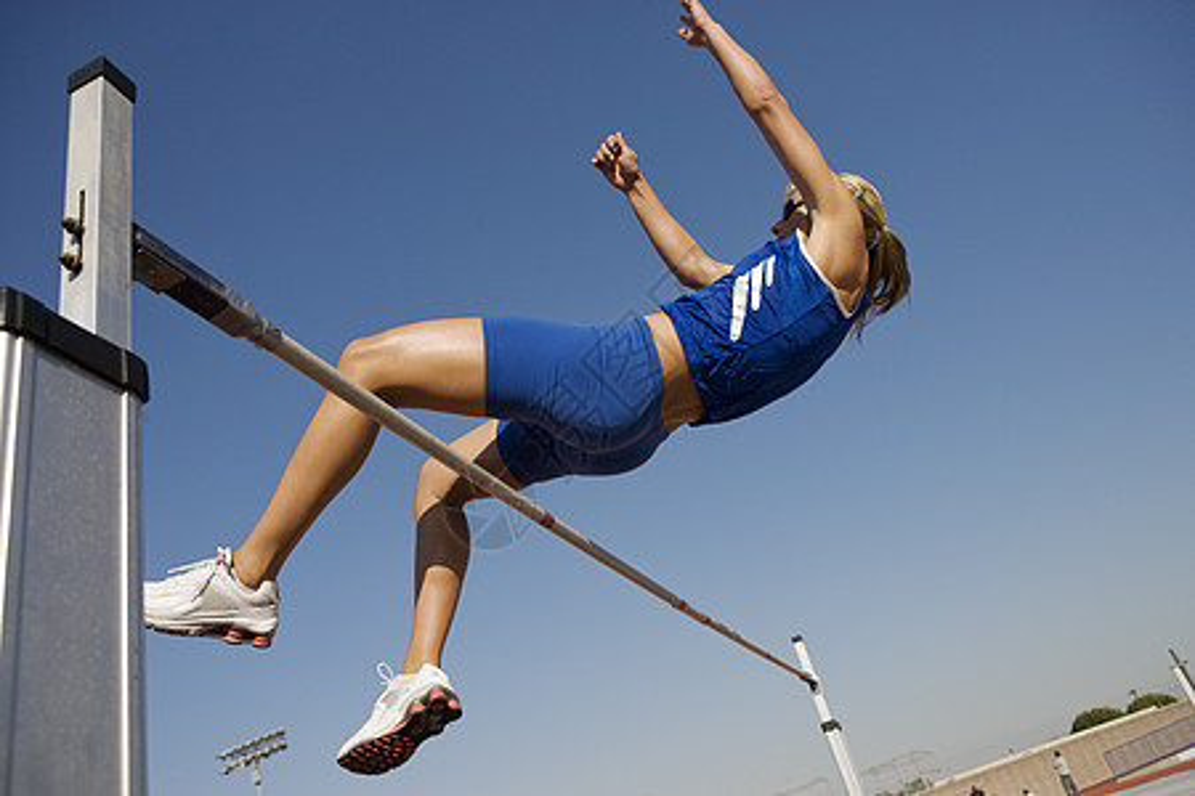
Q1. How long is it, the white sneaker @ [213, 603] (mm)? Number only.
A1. 229

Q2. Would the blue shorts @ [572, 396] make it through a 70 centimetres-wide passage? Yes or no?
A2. Yes.

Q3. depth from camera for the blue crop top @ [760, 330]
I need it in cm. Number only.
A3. 234.5

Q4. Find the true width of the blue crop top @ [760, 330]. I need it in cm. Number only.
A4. 34.4

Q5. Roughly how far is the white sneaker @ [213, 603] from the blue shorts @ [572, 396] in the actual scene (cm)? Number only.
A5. 73.8

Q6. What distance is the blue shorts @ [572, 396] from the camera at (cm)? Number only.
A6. 217.8

